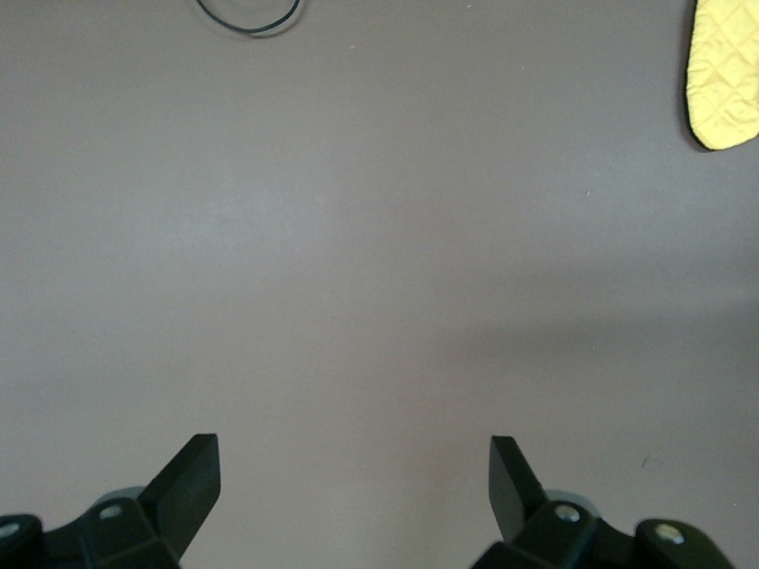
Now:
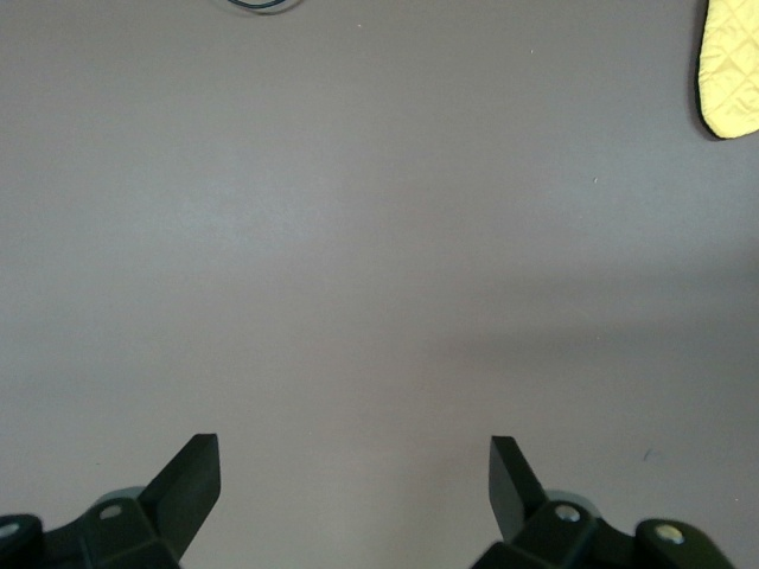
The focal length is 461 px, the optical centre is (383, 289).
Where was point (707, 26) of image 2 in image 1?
[693, 41]
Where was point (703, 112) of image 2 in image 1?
[692, 124]
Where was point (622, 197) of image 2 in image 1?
[614, 209]
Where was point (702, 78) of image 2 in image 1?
[690, 92]
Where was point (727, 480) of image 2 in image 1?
[725, 486]
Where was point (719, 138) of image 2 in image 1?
[708, 149]
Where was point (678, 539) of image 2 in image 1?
on the gripper
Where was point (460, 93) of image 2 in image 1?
[453, 110]
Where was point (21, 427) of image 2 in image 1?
[29, 446]
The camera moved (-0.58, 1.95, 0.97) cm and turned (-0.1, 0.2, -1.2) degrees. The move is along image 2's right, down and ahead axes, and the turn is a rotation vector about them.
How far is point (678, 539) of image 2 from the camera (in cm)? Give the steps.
Same point in image 1: it moves with the camera, so can't triangulate
Depth ≈ 9.4 cm
